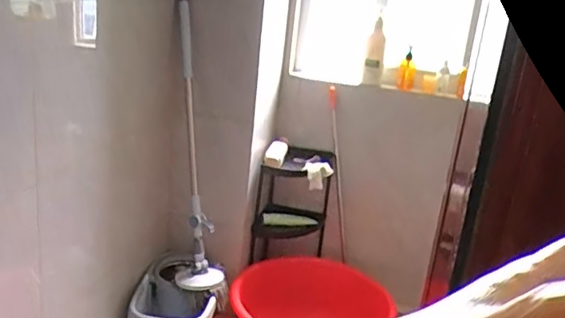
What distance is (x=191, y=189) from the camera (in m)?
1.757

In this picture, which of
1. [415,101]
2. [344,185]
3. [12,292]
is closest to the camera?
[12,292]

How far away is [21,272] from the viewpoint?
1217 millimetres

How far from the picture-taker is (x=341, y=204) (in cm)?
207.6

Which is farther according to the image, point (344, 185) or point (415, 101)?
point (344, 185)

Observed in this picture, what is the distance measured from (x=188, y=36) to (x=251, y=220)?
0.736 metres

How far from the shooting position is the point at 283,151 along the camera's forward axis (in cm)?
183.2

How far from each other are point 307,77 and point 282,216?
495 millimetres

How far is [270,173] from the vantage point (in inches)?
72.87

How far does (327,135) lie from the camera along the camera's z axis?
1906 mm

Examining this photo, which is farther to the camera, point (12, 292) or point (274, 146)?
point (274, 146)

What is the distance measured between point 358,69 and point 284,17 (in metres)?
0.438

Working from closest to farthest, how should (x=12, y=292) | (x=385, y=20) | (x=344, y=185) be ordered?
(x=12, y=292), (x=385, y=20), (x=344, y=185)

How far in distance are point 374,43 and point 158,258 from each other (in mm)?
1063

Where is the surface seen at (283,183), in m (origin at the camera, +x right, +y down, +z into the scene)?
(0.004, 0.080, 1.906)

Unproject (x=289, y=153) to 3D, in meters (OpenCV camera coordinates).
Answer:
(0.022, -0.017, 1.871)

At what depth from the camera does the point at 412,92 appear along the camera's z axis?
1814 mm

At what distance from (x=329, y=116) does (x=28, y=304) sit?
104.9 cm

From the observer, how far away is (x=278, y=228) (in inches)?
80.38

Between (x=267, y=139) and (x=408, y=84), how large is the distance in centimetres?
46.9

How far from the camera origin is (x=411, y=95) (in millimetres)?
1821

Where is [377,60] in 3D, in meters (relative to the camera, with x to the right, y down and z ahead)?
(0.284, -0.296, 1.731)
